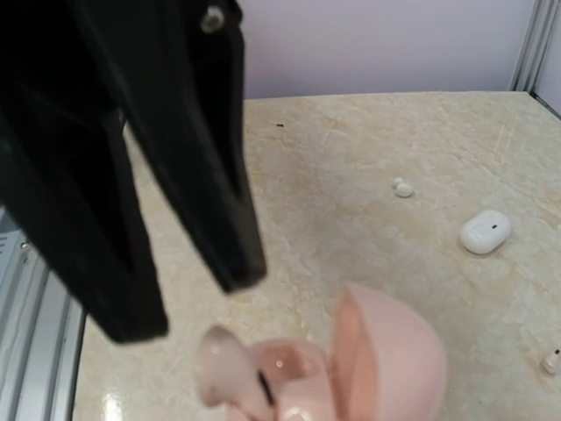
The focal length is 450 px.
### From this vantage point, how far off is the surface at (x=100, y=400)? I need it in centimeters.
about 32 centimeters

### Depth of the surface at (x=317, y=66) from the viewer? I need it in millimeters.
about 730 millimeters

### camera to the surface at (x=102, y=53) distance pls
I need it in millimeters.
about 69 millimeters

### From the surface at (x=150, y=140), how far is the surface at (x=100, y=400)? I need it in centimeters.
about 31 centimeters

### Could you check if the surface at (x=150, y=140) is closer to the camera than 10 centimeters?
yes

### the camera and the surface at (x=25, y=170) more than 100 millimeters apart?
no

